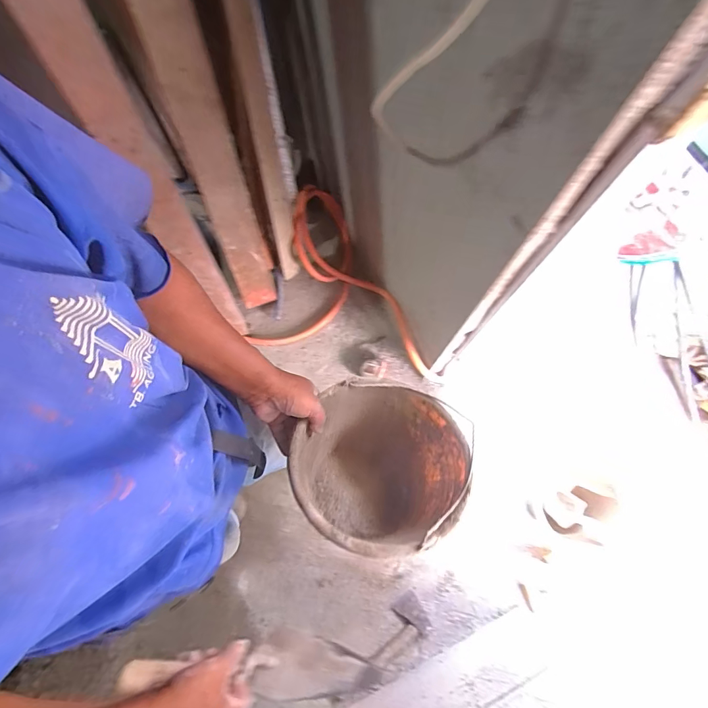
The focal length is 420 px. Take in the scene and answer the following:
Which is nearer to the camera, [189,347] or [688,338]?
[189,347]

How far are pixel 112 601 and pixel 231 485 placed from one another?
0.173 meters

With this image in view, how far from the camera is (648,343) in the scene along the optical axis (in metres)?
1.374

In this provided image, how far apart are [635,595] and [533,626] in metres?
0.275

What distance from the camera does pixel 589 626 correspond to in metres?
1.082

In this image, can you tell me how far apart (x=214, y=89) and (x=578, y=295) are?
113.6 centimetres

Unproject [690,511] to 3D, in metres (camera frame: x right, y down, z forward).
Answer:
(0.941, 0.441, 1.165)

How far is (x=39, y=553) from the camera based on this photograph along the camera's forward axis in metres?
0.219

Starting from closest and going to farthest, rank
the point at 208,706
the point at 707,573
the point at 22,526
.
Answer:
the point at 22,526, the point at 208,706, the point at 707,573

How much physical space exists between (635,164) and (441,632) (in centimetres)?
136.0

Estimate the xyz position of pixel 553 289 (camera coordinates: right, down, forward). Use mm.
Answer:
(622, -200, 1301)

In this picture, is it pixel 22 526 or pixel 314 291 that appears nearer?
pixel 22 526

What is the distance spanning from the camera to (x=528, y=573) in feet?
3.989

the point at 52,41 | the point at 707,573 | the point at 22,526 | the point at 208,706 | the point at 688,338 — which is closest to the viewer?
the point at 22,526

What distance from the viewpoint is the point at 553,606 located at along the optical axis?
114.3 centimetres

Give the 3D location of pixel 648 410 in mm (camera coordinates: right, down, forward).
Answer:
(947, 183, 1340)

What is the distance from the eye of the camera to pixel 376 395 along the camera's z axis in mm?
642

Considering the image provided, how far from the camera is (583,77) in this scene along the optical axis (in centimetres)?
40.7

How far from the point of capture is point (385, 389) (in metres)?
0.634

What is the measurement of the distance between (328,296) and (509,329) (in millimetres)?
614

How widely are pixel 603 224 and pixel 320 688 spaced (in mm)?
1281

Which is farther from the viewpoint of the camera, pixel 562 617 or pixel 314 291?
pixel 314 291

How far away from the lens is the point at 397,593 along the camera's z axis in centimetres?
117.9
